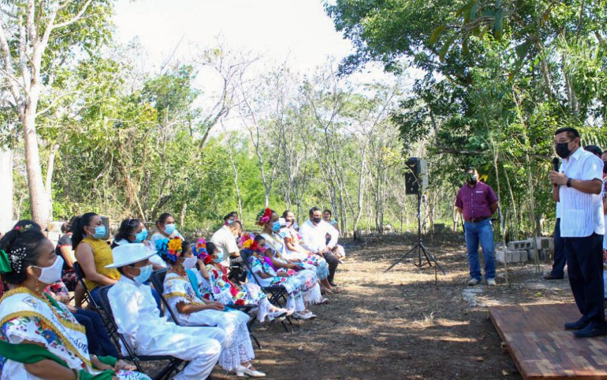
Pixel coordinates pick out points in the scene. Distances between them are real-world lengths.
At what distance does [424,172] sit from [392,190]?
15.1 meters

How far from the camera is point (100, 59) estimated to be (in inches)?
574

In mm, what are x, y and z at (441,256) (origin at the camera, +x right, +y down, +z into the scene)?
(3088, 1497, 12939)

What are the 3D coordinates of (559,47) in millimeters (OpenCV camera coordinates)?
(4697, -2614, 10496)

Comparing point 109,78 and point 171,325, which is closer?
point 171,325

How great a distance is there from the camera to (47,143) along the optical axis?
1689cm

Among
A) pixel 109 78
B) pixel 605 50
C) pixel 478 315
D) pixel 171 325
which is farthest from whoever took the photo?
pixel 109 78

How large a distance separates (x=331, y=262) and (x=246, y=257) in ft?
8.54

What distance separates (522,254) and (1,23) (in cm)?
1178

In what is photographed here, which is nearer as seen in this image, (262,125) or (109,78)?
(109,78)

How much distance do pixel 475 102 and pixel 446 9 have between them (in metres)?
4.27

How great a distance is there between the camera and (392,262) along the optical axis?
12393 millimetres

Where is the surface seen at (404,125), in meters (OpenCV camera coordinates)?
(2.78, -1.76, 15.86)

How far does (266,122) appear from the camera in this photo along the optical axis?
70.5 feet

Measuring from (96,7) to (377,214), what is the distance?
9949 millimetres

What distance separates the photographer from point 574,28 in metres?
12.2

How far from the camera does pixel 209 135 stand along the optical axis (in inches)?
825

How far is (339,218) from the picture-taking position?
2490cm

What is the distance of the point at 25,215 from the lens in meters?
23.6

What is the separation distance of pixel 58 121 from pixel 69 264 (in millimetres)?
8847

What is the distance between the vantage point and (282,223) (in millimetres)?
8269

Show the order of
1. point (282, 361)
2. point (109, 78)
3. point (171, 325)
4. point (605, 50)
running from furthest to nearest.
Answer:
point (109, 78) → point (605, 50) → point (282, 361) → point (171, 325)
